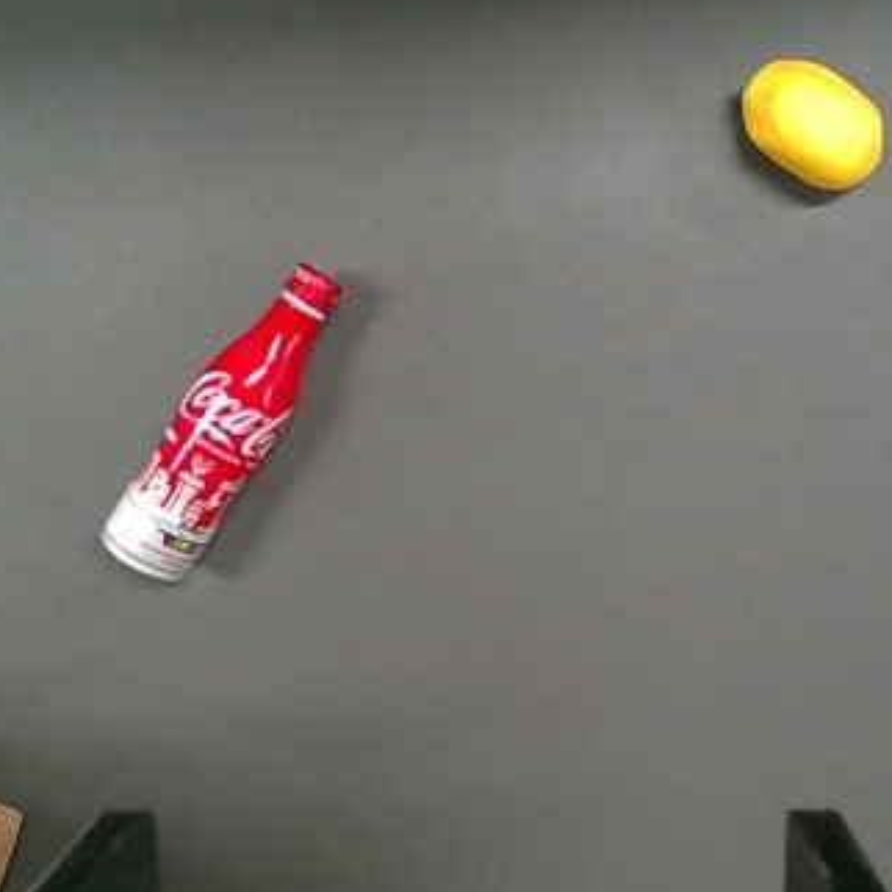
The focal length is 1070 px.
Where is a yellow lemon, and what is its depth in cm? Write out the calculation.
Position in the image: (815, 120)
Edge pixels: (752, 80), (876, 168)
Apparent span = sqrt((876 - 752)**2 + (168 - 80)**2) = 152 px
Physical span ~ 8.5 cm
Distance = focal length * physical span / apparent span = 1070 * 8.5 / 152 = 59.8 cm
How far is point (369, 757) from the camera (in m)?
0.650
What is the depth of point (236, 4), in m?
0.604
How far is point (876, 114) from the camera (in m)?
0.593
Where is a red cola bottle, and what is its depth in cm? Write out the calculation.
Position in the image: (220, 425)
Edge pixels: (131, 569), (326, 273)
Apparent span = sqrt((326 - 131)**2 + (569 - 273)**2) = 354 px
Physical span ~ 20.0 cm
Distance = focal length * physical span / apparent span = 1070 * 20.0 / 354 = 60.5 cm
